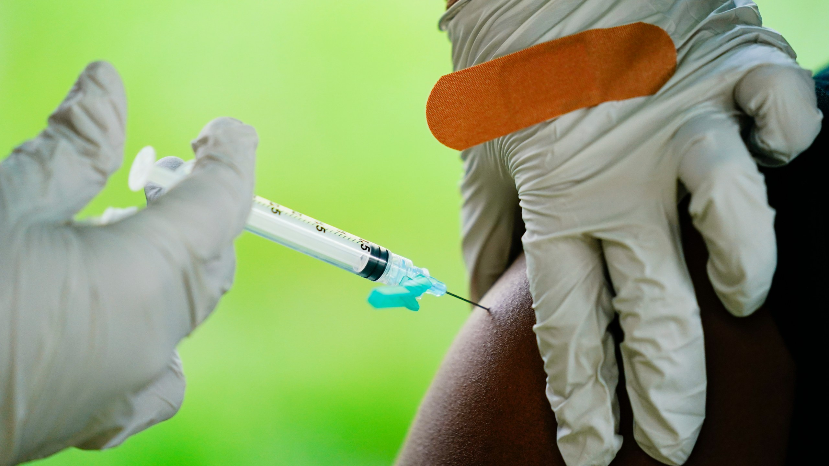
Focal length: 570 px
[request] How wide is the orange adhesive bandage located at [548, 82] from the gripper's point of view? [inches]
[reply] 0.8 inches
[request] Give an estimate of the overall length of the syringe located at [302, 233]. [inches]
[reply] 4.5 inches
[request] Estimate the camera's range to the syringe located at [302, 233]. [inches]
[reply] 6.6 inches
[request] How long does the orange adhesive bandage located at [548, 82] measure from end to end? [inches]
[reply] 2.9 inches
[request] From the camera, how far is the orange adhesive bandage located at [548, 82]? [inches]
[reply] 6.4 inches
